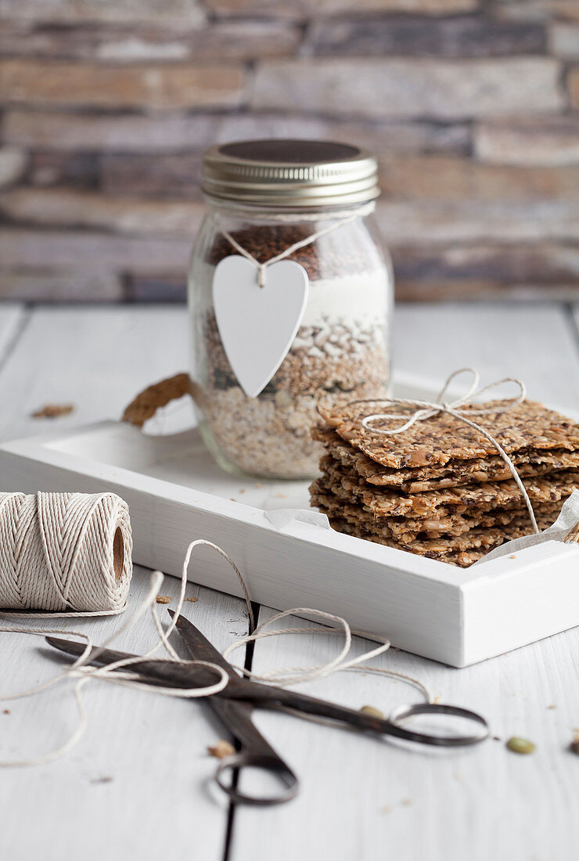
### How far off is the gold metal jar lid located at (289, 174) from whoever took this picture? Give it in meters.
around 0.666 m

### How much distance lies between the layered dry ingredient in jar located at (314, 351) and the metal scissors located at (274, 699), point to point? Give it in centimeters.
around 19.1 cm

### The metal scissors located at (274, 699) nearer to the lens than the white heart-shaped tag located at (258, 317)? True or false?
true

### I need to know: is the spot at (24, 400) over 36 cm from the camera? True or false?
true

